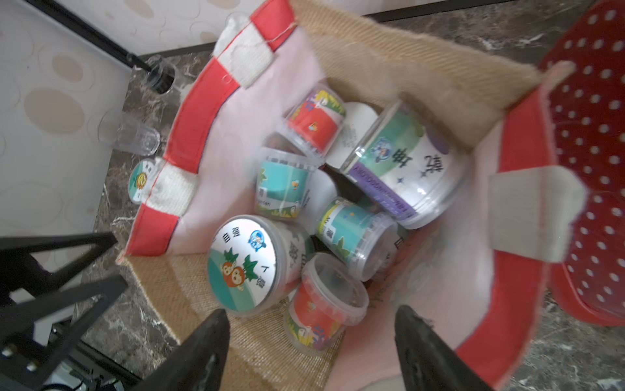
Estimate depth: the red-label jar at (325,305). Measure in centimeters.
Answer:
18.5 cm
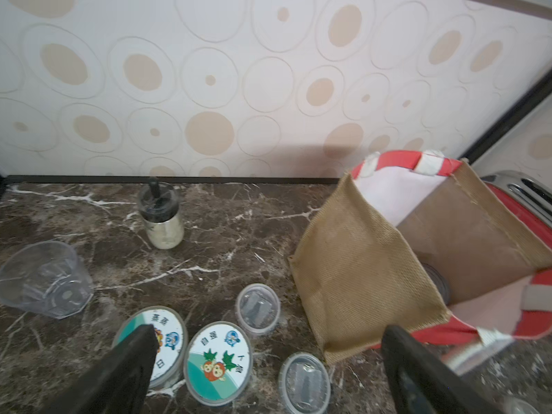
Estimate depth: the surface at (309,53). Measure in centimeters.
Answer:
42.5 cm
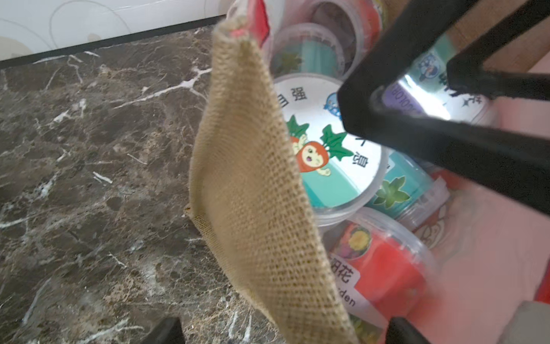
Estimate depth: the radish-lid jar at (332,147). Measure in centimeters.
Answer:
13.7 cm
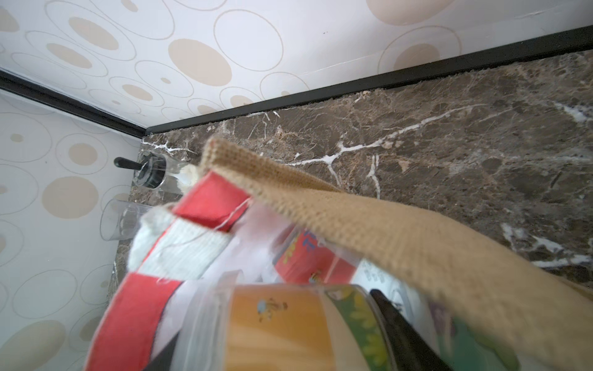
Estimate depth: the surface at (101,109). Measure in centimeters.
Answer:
57.8 cm
